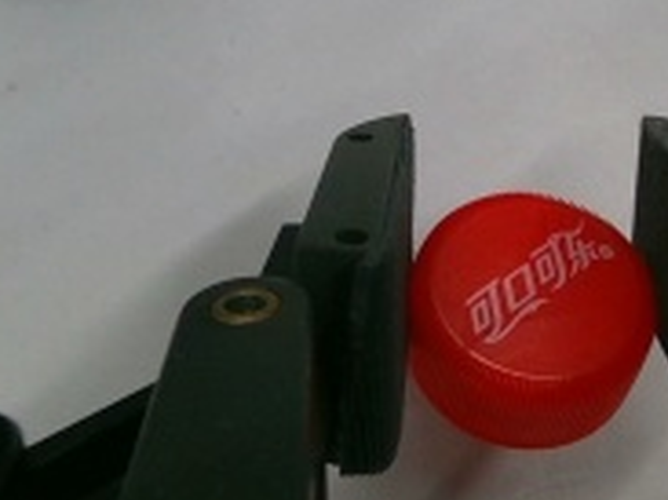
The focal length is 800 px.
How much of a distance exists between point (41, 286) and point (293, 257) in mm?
53

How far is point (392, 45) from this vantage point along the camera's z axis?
0.137 metres

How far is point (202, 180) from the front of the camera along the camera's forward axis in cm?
12.5

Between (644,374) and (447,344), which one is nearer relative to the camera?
(447,344)

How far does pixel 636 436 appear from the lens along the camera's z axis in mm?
113

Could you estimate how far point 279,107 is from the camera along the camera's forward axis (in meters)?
0.131

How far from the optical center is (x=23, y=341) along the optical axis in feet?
0.379

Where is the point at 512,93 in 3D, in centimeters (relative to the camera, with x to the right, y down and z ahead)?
(3.1, -2.7, 13.4)

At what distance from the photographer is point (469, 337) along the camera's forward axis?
85 mm

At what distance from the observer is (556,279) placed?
8.8cm

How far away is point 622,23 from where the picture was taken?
142 mm

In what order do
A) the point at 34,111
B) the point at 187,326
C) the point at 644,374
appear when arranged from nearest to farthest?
1. the point at 187,326
2. the point at 644,374
3. the point at 34,111

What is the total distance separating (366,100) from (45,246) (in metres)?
0.053

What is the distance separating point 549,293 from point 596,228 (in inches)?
0.47

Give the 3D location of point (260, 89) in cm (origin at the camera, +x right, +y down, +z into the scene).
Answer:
(-1.2, -2.6, 13.2)

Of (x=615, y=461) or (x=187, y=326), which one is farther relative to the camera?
(x=615, y=461)

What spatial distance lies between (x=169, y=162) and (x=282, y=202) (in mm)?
18

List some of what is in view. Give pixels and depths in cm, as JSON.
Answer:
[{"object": "red bottle cap", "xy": [531, 322], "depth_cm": 8.5}]
